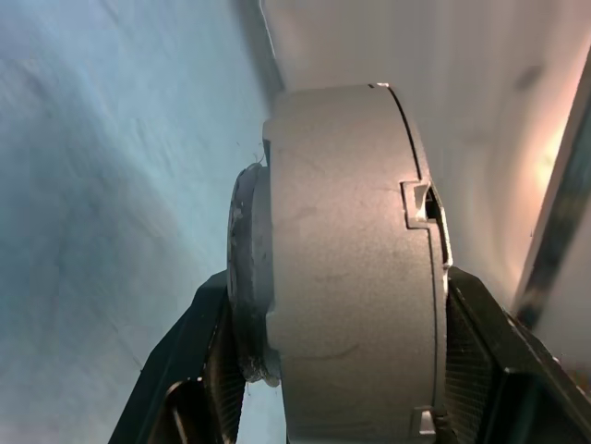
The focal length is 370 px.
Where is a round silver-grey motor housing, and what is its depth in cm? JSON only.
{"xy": [339, 256], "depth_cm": 6.6}
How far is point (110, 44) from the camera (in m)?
0.210
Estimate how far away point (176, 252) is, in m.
0.256
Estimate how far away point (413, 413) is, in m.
0.070
